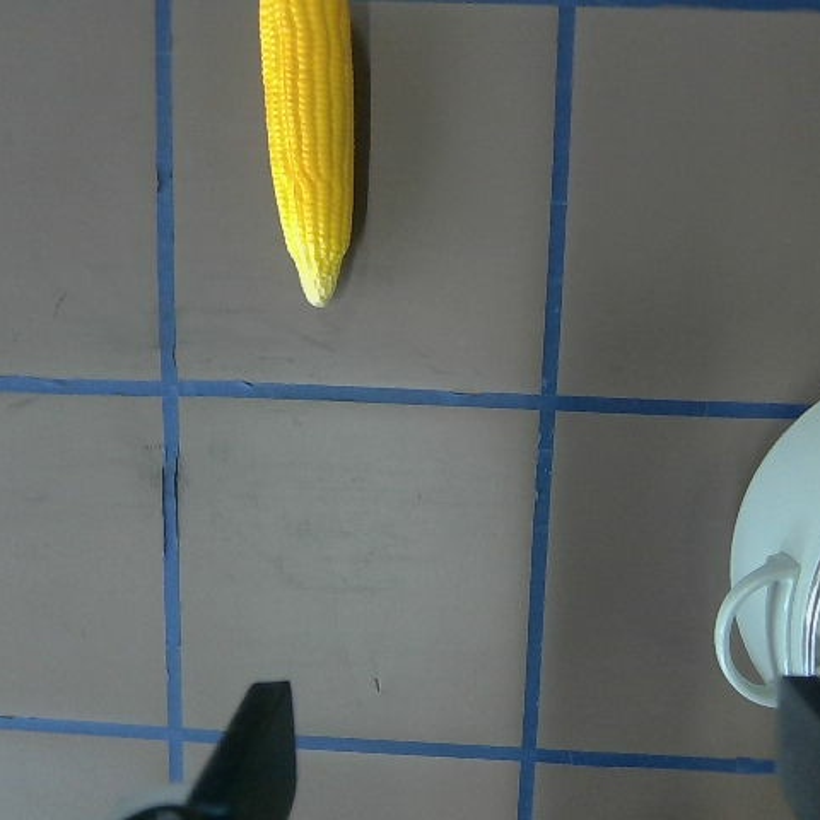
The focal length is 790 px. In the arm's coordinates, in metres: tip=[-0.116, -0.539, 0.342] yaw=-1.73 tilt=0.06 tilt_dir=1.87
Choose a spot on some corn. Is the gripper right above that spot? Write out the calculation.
Corn: at (304, 33)
Spot straight below the gripper: (514, 432)
Error right in the picture ~ -0.115 m
Error up in the picture ~ 0.229 m
Picture right, in the arm's axes = (cos(yaw), sin(yaw)) = (cos(-1.73), sin(-1.73)) = (-0.159, -0.987)
Picture up, in the arm's axes = (-sin(yaw), cos(yaw)) = (0.987, -0.159)
Move = error right * picture right + error up * picture up = -0.115 * (-0.159, -0.987) + 0.229 * (0.987, -0.159) = (0.244, 0.077) m
Target = tip + move = (-0.116, -0.539) + (0.244, 0.077) = (0.128, -0.462) m
Distance to move = sqrt(0.244**2 + 0.077**2) = 0.256 m
Lined up (within 0.02 m)? 0.256 >= 0.02, so no
